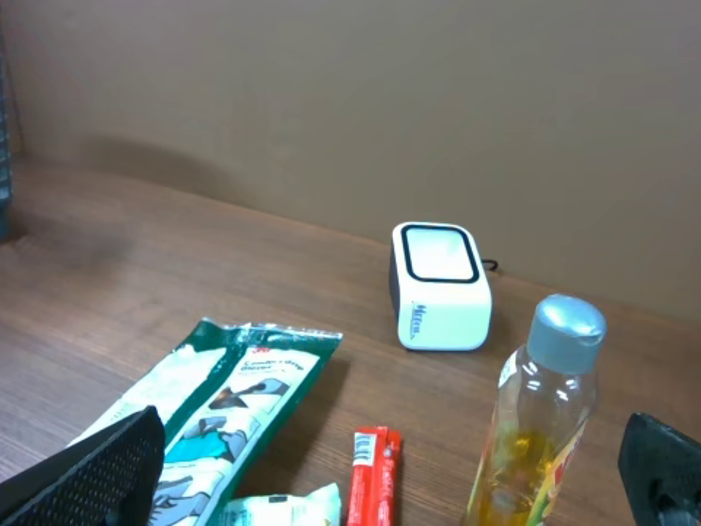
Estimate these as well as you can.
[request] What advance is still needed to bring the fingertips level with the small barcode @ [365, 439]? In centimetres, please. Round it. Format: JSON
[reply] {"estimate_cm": 18}
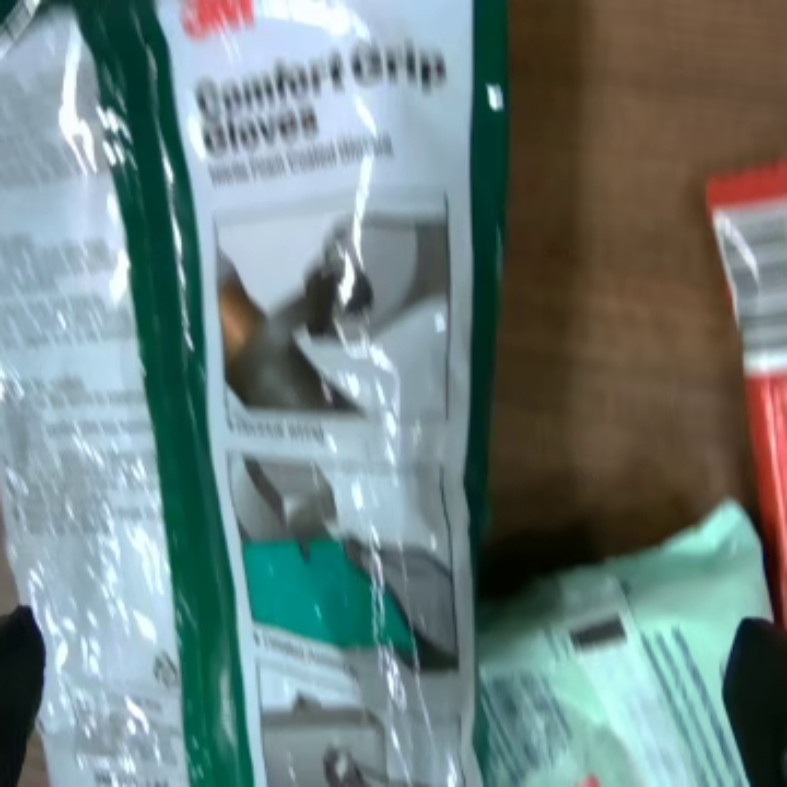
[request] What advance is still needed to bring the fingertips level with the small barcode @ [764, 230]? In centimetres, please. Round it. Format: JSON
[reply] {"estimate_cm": 7}
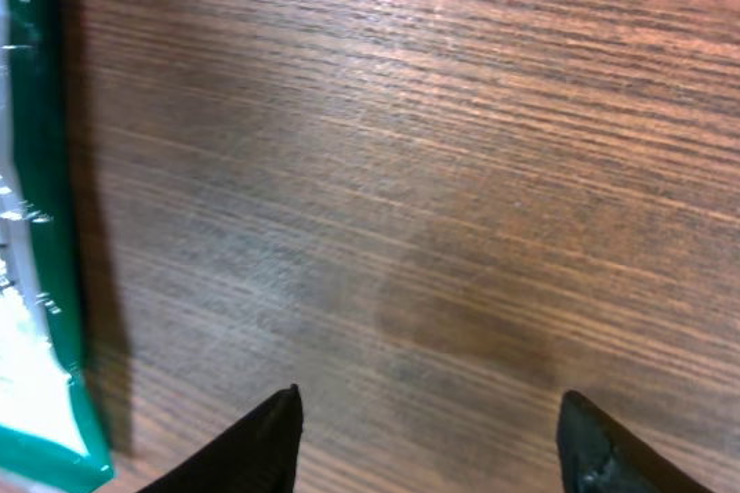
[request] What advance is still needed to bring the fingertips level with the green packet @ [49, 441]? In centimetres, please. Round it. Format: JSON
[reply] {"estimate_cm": 4}
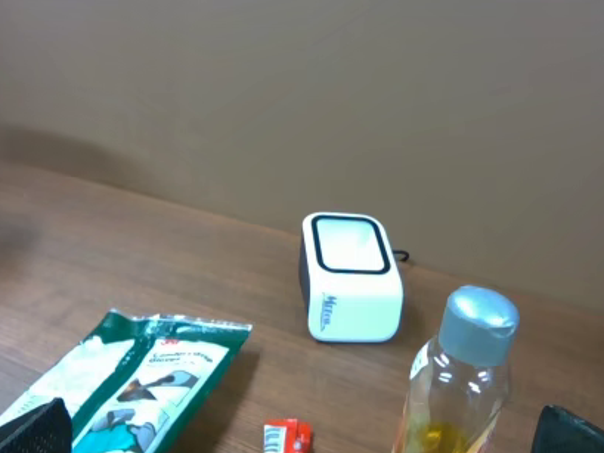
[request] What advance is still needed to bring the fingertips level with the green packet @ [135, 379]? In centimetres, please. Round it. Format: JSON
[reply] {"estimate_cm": 20}
